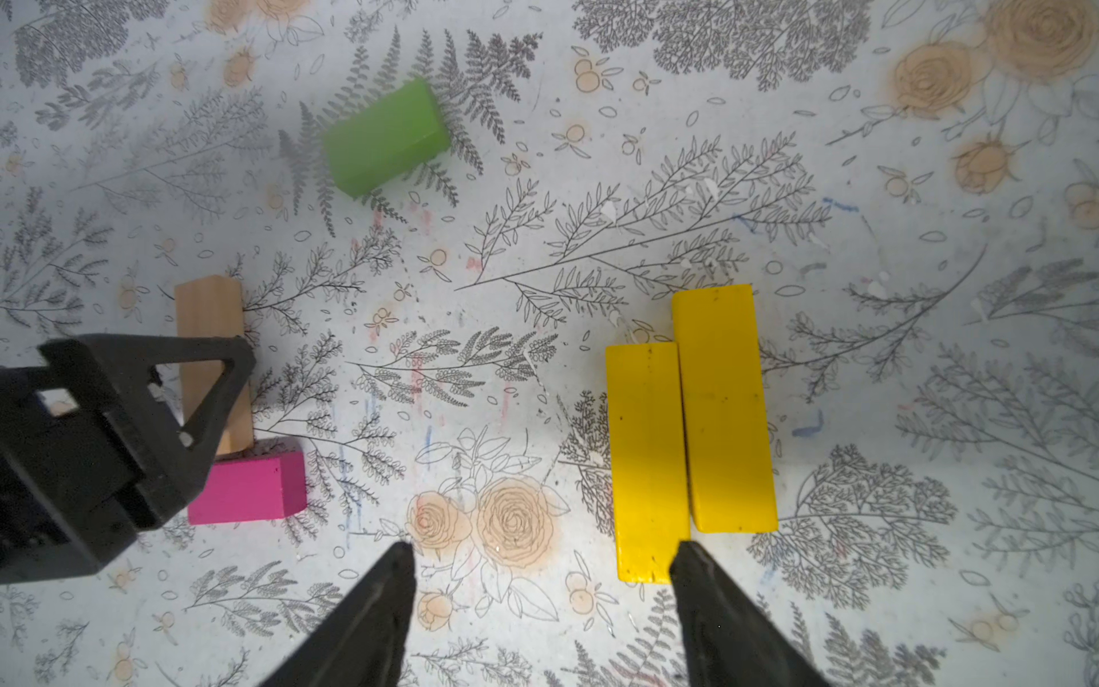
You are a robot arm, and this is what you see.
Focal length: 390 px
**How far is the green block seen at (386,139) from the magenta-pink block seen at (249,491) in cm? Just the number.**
17.9

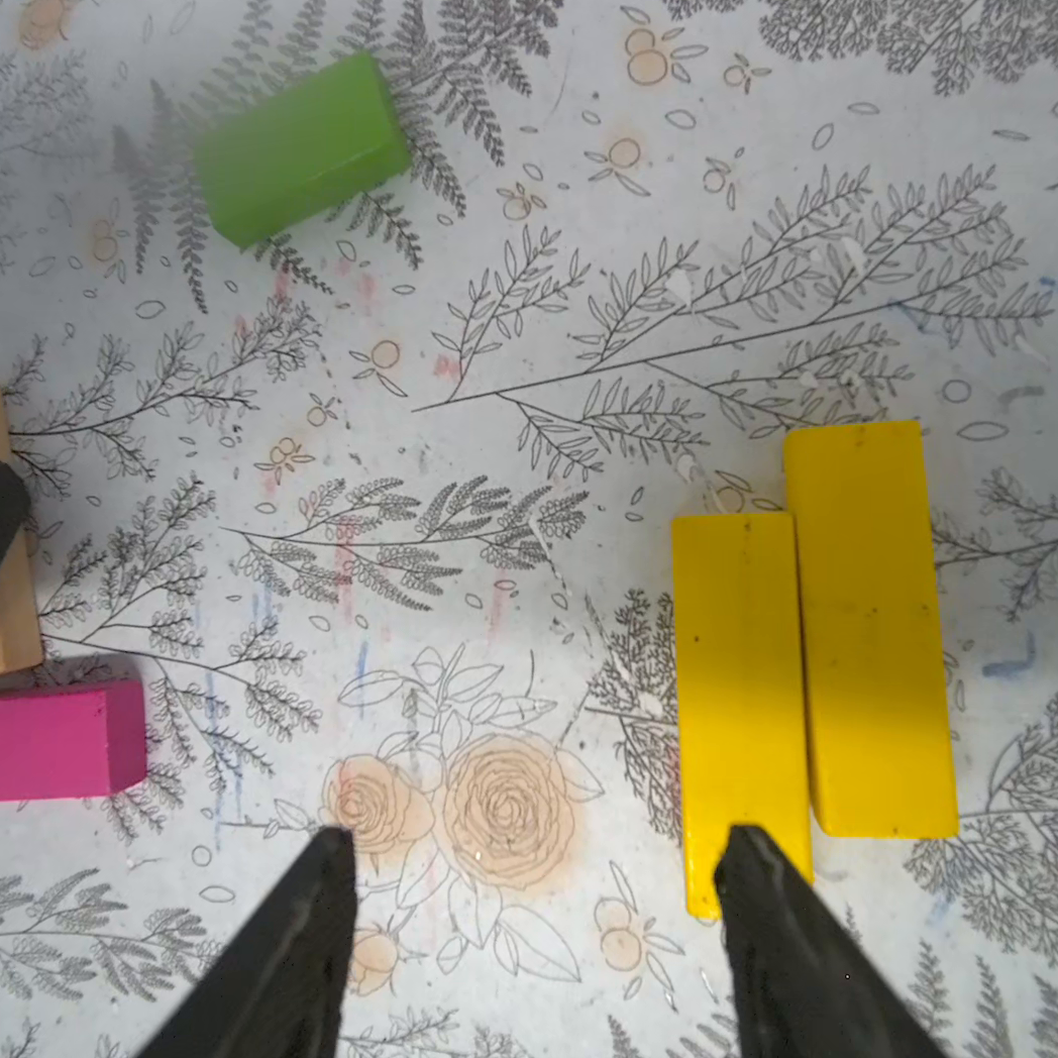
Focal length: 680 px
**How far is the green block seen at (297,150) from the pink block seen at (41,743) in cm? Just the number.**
17.9

